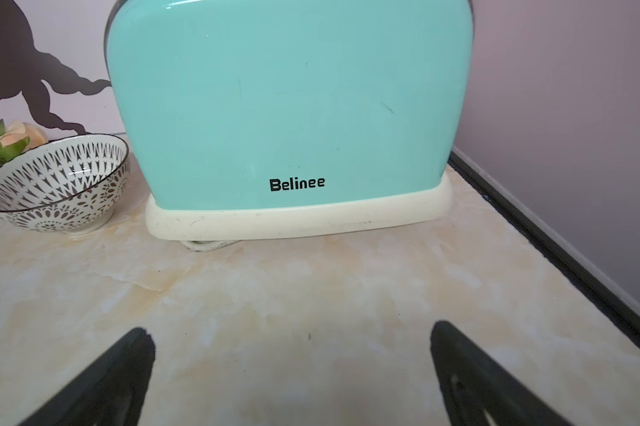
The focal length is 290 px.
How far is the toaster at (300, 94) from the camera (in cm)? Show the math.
Real span ~ 24.0 cm
Edge pixels: (121, 117), (468, 73)
Apparent span = sqrt((468 - 121)**2 + (117 - 73)**2) = 350 px
Distance = focal length * real span / apparent span = 290 * 24.0 / 350 = 19.9 cm
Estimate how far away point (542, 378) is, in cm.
17.5
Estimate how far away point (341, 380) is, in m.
0.178
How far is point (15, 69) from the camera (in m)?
0.415
